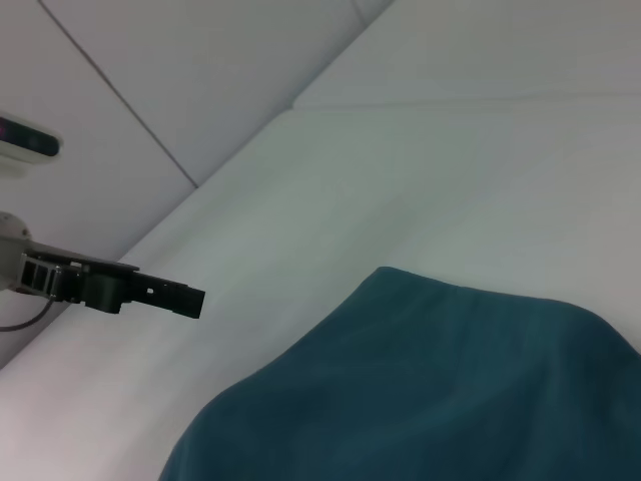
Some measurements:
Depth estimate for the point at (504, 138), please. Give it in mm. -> Approximately 518 millimetres.
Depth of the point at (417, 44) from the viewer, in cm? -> The point at (417, 44) sits about 80.0 centimetres away.
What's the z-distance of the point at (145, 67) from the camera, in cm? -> Its depth is about 82.6 centimetres.
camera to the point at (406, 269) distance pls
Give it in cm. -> Looks like 45.8 centimetres.
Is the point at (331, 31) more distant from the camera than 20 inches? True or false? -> True.
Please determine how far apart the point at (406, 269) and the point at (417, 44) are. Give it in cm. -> About 44.6 centimetres, straight-line.
